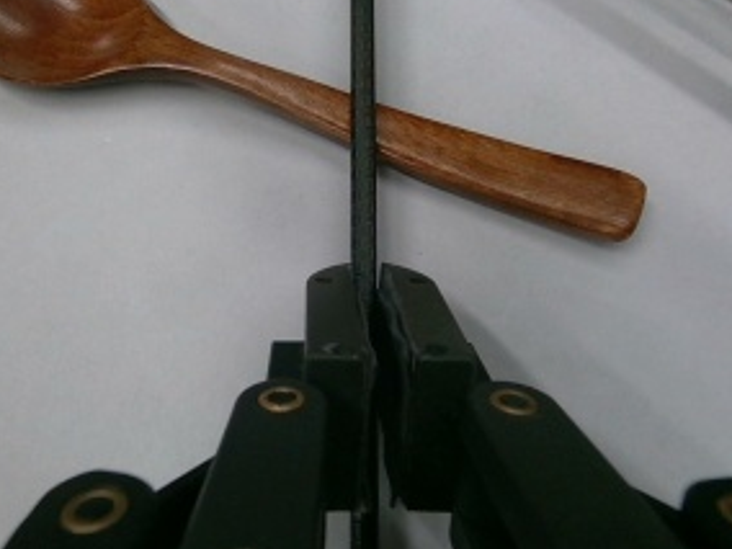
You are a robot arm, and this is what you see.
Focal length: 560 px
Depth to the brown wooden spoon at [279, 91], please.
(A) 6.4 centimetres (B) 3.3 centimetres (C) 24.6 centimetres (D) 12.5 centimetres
(D)
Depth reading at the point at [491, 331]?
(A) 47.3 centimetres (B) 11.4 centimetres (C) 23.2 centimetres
(B)
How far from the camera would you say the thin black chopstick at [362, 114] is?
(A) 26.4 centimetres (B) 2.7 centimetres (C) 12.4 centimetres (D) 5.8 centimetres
(C)
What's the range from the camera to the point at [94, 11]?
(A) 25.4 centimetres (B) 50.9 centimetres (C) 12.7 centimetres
(C)
